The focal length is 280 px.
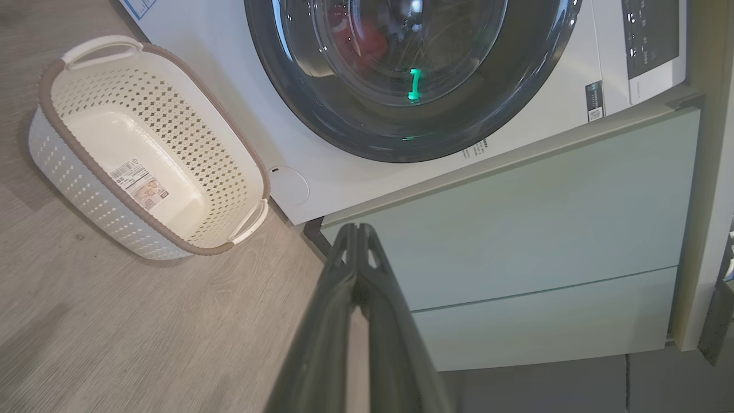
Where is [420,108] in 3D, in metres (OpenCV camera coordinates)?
(0.099, -0.163, 0.500)

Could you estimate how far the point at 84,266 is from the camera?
1.243 feet

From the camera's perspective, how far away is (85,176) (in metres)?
0.315

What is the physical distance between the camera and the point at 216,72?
1.828 ft

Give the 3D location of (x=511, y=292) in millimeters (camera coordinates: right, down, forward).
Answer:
(408, 260, 776)

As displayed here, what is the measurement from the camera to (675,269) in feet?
2.082

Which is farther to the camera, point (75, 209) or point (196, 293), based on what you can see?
point (196, 293)

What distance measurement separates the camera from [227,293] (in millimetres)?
563

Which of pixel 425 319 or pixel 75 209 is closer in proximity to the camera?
pixel 75 209

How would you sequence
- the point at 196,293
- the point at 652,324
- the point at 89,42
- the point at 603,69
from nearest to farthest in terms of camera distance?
the point at 89,42 < the point at 603,69 < the point at 196,293 < the point at 652,324

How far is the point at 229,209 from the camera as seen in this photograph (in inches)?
21.12

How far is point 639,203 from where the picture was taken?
55.1cm

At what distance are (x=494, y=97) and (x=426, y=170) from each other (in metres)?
0.188

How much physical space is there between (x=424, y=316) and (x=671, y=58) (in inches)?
33.26

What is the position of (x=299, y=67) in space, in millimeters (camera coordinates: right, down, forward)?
(-115, -231, 490)

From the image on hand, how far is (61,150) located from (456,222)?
0.675 meters

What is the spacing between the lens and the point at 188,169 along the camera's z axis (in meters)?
0.554

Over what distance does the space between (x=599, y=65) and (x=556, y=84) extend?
0.209 ft

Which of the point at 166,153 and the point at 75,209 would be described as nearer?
the point at 75,209

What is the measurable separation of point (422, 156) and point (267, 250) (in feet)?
1.435

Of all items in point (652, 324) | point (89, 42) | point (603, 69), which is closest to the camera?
point (89, 42)

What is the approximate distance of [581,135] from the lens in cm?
49.6

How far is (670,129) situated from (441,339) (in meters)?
0.853
